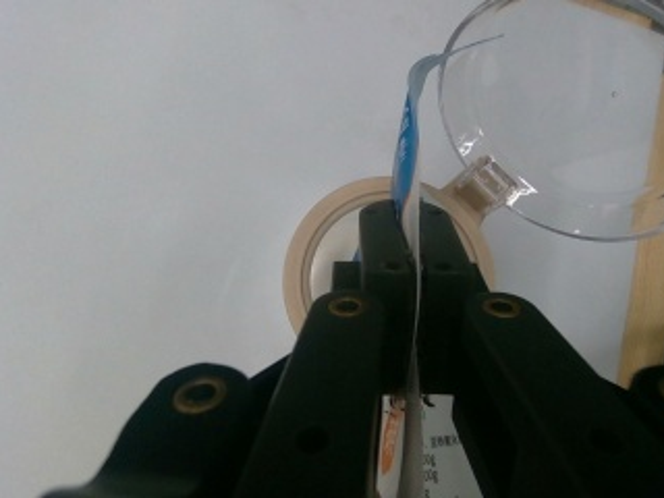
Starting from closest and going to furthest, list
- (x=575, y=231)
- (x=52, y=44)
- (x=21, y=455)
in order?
(x=575, y=231)
(x=21, y=455)
(x=52, y=44)

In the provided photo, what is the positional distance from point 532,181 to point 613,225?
3.0cm

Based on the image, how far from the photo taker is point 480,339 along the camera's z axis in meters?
0.07

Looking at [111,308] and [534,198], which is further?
[111,308]

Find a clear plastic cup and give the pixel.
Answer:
[594, 115]

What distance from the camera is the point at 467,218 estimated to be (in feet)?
0.56

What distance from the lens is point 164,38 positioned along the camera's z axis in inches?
10.75

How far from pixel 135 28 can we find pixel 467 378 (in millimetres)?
285

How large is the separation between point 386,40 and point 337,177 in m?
0.10

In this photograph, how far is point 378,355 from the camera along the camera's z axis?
0.07 meters

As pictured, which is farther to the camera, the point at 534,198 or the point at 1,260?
the point at 1,260

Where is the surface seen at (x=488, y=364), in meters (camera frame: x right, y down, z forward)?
(0.024, 0.018, 0.067)

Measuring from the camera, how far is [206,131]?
0.874 ft

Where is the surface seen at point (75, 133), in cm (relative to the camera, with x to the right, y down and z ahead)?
(-14.2, -6.4, 26.3)

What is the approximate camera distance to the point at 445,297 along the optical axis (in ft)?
0.28

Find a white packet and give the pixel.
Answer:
[411, 156]

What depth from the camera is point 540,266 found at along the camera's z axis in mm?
264

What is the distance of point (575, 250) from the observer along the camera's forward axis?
267 millimetres

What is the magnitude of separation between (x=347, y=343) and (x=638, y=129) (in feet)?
0.92
